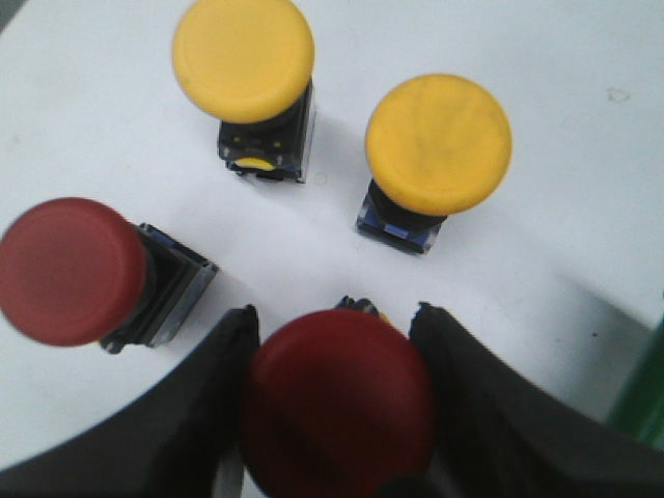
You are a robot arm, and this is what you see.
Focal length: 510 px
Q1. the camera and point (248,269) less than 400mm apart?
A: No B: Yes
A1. B

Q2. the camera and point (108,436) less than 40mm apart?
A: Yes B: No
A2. B

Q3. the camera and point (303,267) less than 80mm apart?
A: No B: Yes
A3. A

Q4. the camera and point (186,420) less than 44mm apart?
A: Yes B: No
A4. B

